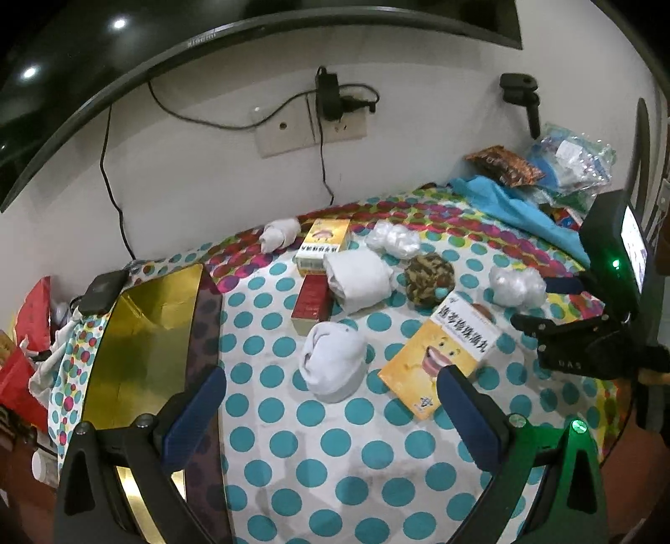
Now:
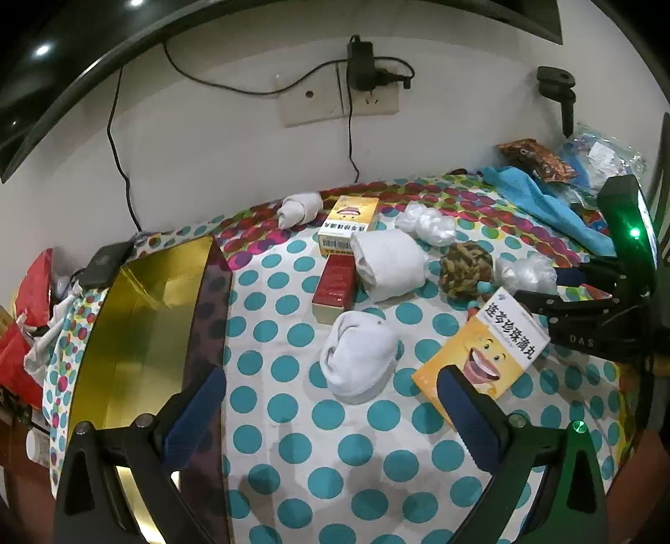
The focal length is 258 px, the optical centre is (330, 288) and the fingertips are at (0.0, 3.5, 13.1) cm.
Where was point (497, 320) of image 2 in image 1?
[449, 320]
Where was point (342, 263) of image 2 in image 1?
[317, 281]
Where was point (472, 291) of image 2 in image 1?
[435, 297]
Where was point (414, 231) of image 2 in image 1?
[383, 247]
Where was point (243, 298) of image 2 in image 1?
[232, 317]
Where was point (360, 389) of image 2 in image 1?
[334, 387]
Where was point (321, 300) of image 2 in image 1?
[299, 315]
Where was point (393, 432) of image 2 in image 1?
[368, 425]
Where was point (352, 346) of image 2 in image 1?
[324, 351]
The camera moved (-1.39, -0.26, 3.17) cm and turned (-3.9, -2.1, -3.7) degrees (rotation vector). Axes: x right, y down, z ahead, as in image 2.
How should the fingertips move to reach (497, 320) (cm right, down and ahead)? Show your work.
In image 1: (449, 320)
Lens distortion: too large to triangulate
Depth by eye ≈ 13.4 cm
Right of the camera ≈ 10.3 cm
Down from the camera ≈ 2.0 cm
Offset = (right, down, depth) - fingertips = (10.3, 2.0, 13.4) - (0.0, 3.5, 13.1) = (10.3, -1.5, 0.3) cm
Between the fingers? no
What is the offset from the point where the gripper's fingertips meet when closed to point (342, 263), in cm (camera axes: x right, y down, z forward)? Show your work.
In image 1: (317, 281)
Lens distortion: small
Corrected for the turn = (317, 281) rotated by (3.9, 2.1, 3.7) degrees = (327, 263)
Disparity in x = 327 - 342 = -15 px
Pixels from centre = 327 - 330 = -3 px
Depth = (focal length × move right - pixels from centre × move ahead) / disparity = (258 × (-1.39) - (-3) × 3.17) / (-15) = (-358.62 - (-9.51)) / (-15) = -349.11 / (-15) = 23.3 cm
Right of the camera = (x - centre x) × depth / focal length = (342 - 330) × 23.3 / 258 = 1.1 cm
Down from the camera = (y - centre y) × depth / focal length = (263 - 288) × 23.3 / 258 = -2.3 cm
Offset = (right, down, depth) - fingertips = (1.1, -2.3, 23.3) - (0.0, 3.5, 13.1) = (1.1, -5.8, 10.2) cm
Between the fingers? no
